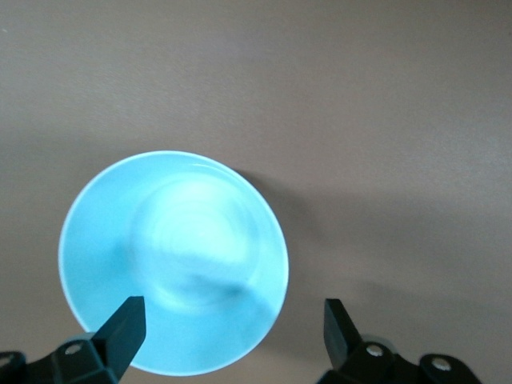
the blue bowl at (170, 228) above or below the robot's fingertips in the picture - above
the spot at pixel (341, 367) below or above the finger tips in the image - below
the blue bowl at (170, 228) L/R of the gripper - left
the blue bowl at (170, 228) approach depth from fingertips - 3.5cm
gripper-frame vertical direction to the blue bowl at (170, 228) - up
